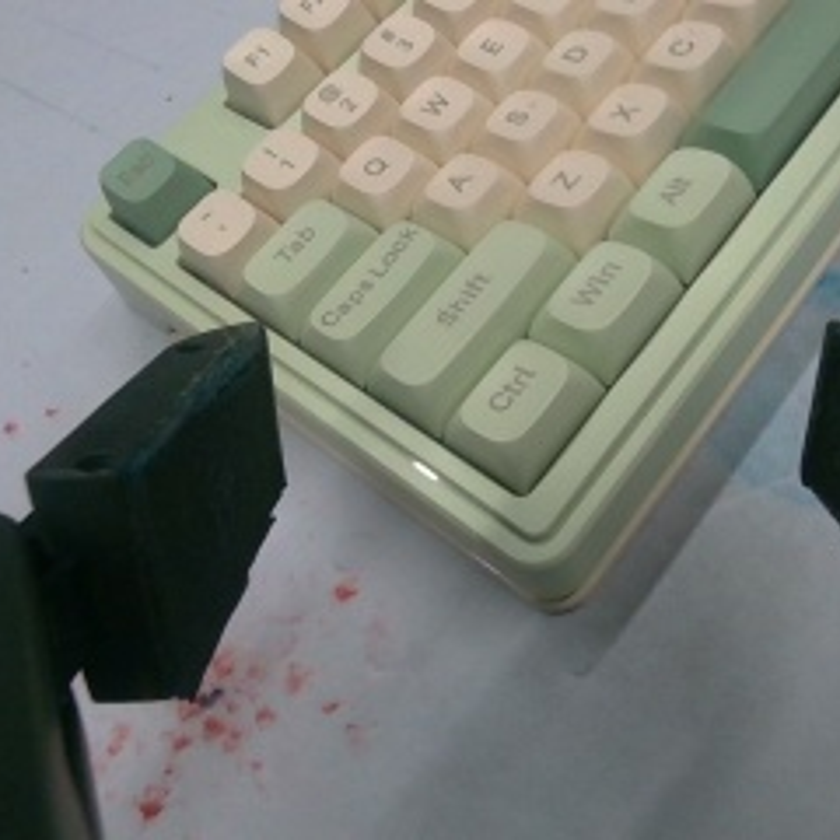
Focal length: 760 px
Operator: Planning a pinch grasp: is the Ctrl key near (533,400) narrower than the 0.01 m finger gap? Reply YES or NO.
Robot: NO
